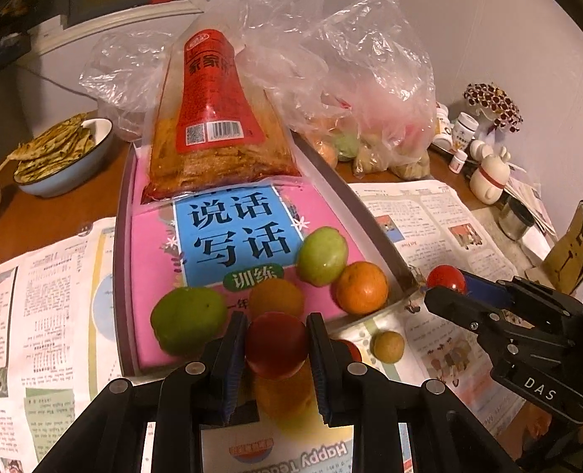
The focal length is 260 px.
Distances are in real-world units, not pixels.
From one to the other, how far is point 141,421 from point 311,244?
163mm

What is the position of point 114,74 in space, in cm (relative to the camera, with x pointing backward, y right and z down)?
(-26.9, -26.5, -25.7)

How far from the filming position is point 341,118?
0.30 m

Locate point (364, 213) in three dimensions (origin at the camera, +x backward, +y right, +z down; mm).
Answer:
(-247, 72, -23)

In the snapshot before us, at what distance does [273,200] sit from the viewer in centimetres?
27.6

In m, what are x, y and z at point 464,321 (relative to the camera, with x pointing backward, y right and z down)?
(-0.122, 0.103, 0.048)

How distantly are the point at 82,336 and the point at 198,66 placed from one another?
0.966 ft

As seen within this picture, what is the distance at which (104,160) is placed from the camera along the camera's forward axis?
1.027ft

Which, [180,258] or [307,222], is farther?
[307,222]

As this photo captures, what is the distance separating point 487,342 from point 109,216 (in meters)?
0.35

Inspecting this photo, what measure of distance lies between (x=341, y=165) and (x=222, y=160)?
0.19m

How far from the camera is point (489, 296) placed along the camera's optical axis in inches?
5.46

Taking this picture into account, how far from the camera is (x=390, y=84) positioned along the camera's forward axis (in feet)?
0.83

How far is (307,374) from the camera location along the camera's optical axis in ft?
0.45

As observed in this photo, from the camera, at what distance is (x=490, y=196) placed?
0.37 m

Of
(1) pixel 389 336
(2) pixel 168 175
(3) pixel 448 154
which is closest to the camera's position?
(1) pixel 389 336

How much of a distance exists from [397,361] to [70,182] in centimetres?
42.7

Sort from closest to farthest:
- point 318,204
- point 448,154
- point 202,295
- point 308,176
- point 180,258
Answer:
point 202,295
point 180,258
point 318,204
point 308,176
point 448,154

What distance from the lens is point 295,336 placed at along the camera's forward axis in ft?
0.34

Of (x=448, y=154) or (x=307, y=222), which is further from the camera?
(x=448, y=154)

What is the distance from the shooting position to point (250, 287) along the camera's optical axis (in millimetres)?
202

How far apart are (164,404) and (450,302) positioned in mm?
153

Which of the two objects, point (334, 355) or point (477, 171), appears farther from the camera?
point (477, 171)
